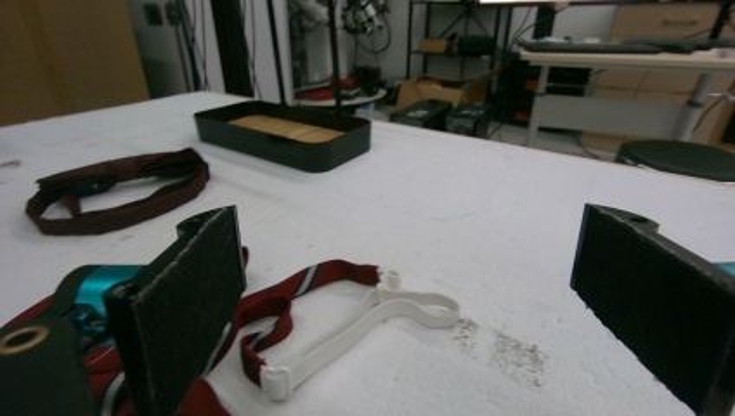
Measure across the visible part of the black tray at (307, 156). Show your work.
True size ≈ 20.0 cm
Edges: (194, 116), (366, 150)
Apparent size = √((366 − 194)² + (150 − 116)²) = 175 px
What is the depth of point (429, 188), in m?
0.33
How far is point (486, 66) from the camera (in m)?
2.96
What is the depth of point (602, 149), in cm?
225.3
